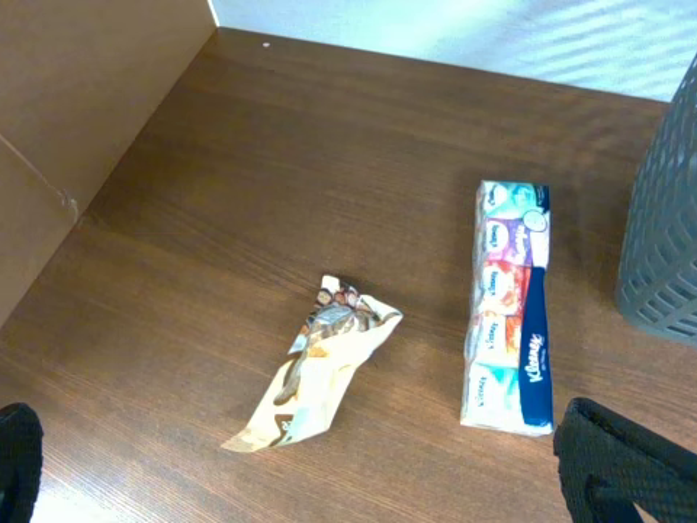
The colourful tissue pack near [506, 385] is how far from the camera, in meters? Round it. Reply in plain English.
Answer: The camera sees the colourful tissue pack near [506, 385] at a depth of 0.43 meters.
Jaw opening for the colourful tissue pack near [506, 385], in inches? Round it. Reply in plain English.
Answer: The colourful tissue pack near [506, 385] is approximately 3 inches in width.
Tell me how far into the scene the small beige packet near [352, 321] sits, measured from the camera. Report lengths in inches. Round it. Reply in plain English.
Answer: The distance from the camera to the small beige packet near [352, 321] is 19 inches.
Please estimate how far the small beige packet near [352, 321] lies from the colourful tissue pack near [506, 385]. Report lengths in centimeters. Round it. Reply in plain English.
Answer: Taking depth into account, the small beige packet near [352, 321] and the colourful tissue pack near [506, 385] are 16 centimeters apart.
